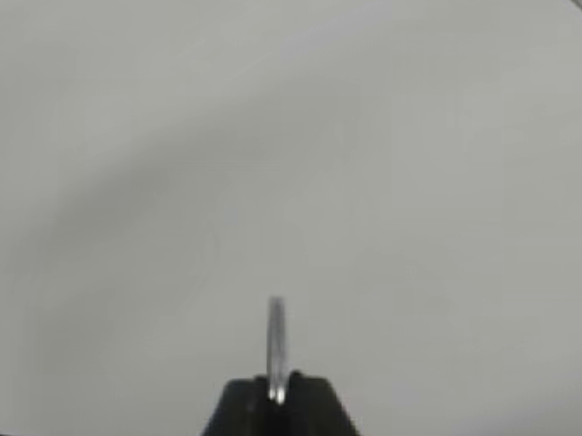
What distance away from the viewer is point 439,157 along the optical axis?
348 mm

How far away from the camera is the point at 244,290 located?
1.107 ft

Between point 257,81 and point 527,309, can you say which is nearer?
point 527,309

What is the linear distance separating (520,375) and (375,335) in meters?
0.053

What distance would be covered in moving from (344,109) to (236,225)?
0.071 m

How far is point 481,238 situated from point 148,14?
212 mm

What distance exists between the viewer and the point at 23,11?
0.460 metres

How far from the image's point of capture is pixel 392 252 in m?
0.330

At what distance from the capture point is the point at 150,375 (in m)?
0.327

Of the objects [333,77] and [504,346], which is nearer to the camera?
[504,346]

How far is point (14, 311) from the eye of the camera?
1.180 feet

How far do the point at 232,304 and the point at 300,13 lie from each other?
15.3 cm

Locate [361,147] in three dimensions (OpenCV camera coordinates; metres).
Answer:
(0.030, -0.030, 0.360)

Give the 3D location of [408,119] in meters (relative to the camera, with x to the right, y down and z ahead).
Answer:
(0.049, -0.041, 0.362)

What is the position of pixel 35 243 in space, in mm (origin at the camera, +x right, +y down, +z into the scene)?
(-112, 11, 376)

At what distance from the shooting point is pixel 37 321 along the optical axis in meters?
0.354

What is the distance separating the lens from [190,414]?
0.314 metres

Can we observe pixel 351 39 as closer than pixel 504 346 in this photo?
No

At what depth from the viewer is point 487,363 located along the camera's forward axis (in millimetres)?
297

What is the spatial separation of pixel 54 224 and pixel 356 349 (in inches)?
6.00

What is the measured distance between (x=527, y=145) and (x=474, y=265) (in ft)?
0.188
